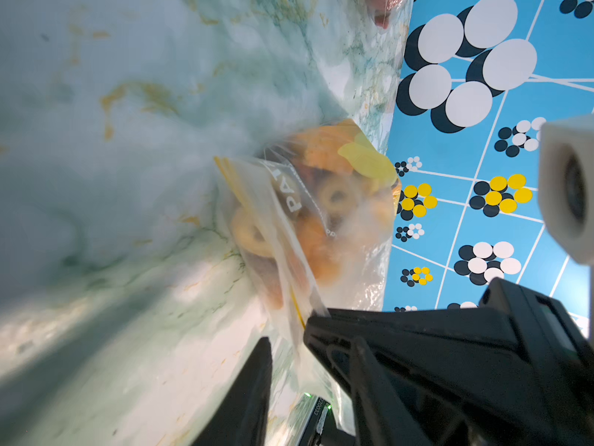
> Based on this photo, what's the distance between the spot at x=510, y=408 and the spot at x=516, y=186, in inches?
Approximately 21.9 inches.
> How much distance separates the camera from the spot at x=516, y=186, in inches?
Approximately 18.6 inches.
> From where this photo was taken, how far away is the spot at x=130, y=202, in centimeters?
Approximately 7.8 centimeters.
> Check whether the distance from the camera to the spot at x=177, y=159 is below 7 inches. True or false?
True.
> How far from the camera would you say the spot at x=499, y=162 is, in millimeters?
Approximately 476 millimeters.
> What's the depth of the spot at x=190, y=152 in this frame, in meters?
Approximately 0.092 meters.
